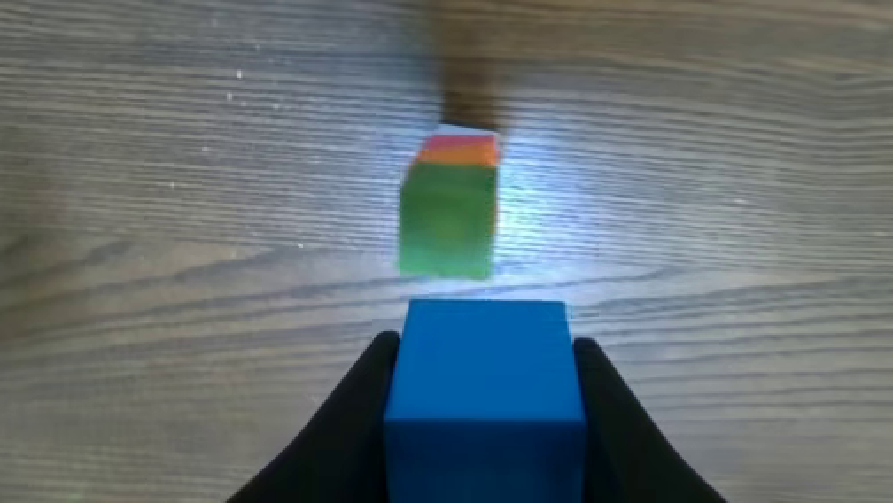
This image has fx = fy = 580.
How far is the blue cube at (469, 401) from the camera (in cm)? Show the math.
Real span ≈ 2.4 cm
Edge pixels: (388, 401), (580, 401)
Span in the image = 580 - 388 = 192 px
Depth = focal length × real span / span in the image = 580 × 2.4 / 192 = 7.2 cm
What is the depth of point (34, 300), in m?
0.284
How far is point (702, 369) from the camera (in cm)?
28.0
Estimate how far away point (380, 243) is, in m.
0.269
